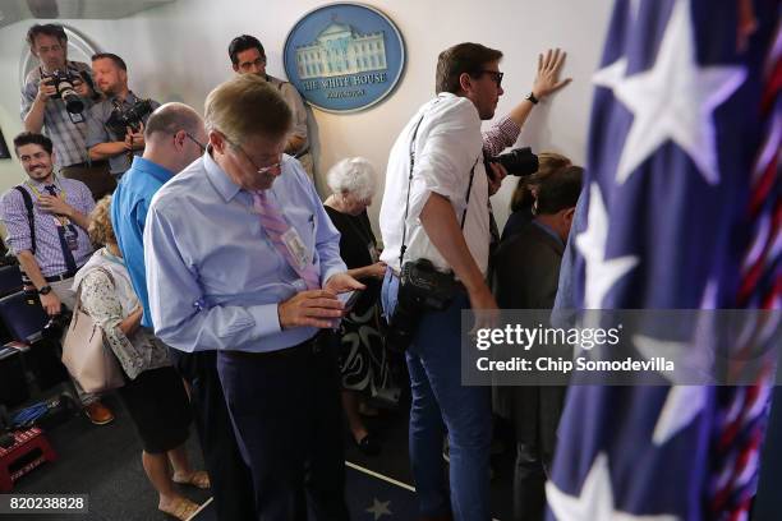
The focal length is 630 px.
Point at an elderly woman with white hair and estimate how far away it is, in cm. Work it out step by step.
Pixel: (367, 308)
Opposite edges: (352, 160), (369, 453)
Size in pixels = √((369 - 352)² + (453 - 160)²) = 293 px
Actual size ≈ 127.0 cm
Distance from the camera = focal length · actual size / size in pixels = 630 · 127.0 / 293 = 273.1 cm
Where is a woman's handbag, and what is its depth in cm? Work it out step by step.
Pixel: (90, 351)
Opposite edges: (79, 286), (100, 391)
Size in pixels = √((100 - 79)² + (391 - 286)²) = 107 px
Actual size ≈ 38.5 cm
Distance from the camera = focal length · actual size / size in pixels = 630 · 38.5 / 107 = 226.7 cm
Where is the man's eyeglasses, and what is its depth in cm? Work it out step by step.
Pixel: (251, 160)
Opposite edges: (222, 137), (280, 167)
Size in pixels = √((280 - 222)² + (167 - 137)²) = 65 px
Actual size ≈ 16.0 cm
Distance from the camera = focal length · actual size / size in pixels = 630 · 16.0 / 65 = 155.1 cm
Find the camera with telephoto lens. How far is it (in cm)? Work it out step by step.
Pixel: (418, 300)
Opposite edges: (390, 347), (436, 268)
Size in pixels = √((436 - 390)² + (347 - 268)²) = 91 px
Actual size ≈ 25.0 cm
Distance from the camera = focal length · actual size / size in pixels = 630 · 25.0 / 91 = 173.1 cm
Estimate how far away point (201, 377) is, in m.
1.900
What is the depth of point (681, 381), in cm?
71.2
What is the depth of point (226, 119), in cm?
146.4
